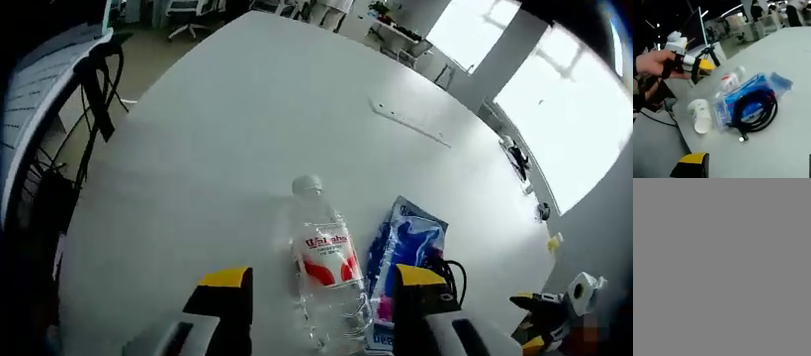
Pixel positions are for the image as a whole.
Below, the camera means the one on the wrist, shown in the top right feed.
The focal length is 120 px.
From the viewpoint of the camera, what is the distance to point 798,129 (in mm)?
176

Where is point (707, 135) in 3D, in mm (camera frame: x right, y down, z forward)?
(-43, 121, 298)

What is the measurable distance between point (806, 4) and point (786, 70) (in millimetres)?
2583

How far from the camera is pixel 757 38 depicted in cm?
354.7

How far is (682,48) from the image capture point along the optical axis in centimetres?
34.5

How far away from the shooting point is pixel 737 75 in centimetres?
40.1

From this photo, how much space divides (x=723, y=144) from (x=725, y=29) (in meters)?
5.085

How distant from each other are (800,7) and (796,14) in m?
0.215

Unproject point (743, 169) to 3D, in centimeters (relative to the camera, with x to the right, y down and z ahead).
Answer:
(3.0, 14.7, 17.6)

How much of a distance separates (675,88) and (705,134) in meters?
1.556

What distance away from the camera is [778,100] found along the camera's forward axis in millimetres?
262

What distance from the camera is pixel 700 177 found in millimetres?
69

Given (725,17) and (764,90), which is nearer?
(764,90)

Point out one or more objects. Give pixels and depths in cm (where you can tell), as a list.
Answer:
- packet (731, 101): 29.6 cm
- coiled cable (753, 109)
- cup (700, 115): 29.3 cm
- bottle (730, 80): 37.9 cm

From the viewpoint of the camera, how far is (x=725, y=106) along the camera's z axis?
0.955 feet

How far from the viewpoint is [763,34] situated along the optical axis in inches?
111.49

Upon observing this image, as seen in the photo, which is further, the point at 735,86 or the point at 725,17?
the point at 725,17

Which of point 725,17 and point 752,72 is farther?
point 725,17
